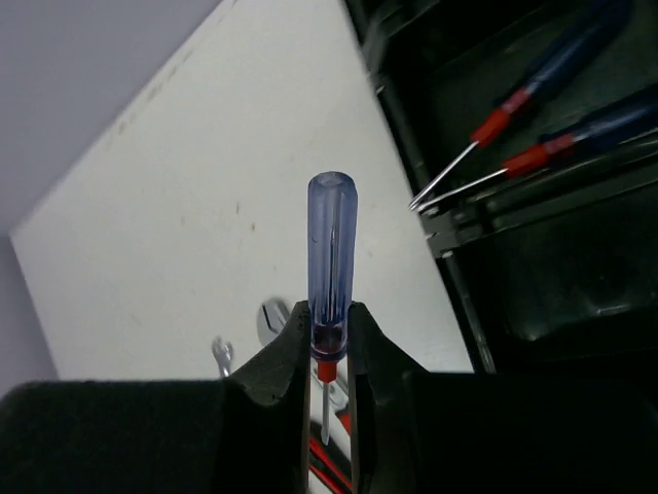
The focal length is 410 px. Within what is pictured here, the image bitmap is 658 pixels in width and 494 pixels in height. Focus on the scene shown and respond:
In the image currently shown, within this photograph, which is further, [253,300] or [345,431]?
[253,300]

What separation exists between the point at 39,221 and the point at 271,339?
1.718ft

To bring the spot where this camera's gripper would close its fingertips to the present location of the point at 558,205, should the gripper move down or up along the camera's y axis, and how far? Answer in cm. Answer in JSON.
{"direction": "up", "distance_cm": 4.4}

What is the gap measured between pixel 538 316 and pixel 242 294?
0.285 metres

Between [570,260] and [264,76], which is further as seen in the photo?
[264,76]

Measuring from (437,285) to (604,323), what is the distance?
10.9 centimetres

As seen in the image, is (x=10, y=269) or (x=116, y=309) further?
(x=10, y=269)

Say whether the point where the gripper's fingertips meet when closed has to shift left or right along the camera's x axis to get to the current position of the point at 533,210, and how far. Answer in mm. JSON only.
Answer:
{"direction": "right", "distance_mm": 98}

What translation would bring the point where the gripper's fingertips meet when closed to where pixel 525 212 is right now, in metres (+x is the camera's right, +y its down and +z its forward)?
(0.095, -0.041, 0.046)

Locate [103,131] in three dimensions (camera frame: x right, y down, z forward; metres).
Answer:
(-0.288, -0.148, 0.499)

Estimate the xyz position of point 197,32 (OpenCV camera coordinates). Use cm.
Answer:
(-13.6, -21.8, 40.1)

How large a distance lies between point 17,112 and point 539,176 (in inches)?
19.43

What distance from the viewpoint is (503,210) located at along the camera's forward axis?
201 millimetres

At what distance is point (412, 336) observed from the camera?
0.328m

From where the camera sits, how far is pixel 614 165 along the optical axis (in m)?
0.172

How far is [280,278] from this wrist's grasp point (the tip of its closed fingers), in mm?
254

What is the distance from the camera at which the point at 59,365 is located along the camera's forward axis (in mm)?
725

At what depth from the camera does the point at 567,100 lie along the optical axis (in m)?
0.244

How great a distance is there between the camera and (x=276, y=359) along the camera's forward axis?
0.301 ft

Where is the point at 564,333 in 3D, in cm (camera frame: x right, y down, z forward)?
(15.3, 5.6, 26.5)

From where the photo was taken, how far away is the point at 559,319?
0.265 metres

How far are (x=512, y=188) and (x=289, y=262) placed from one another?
23.4cm

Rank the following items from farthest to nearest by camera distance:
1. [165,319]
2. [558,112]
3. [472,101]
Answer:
[165,319], [472,101], [558,112]

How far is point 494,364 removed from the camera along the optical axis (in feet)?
0.826

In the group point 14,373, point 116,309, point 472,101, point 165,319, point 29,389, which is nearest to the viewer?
point 29,389

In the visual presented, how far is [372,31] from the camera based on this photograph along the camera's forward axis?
0.228 meters

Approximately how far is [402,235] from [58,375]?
73.7cm
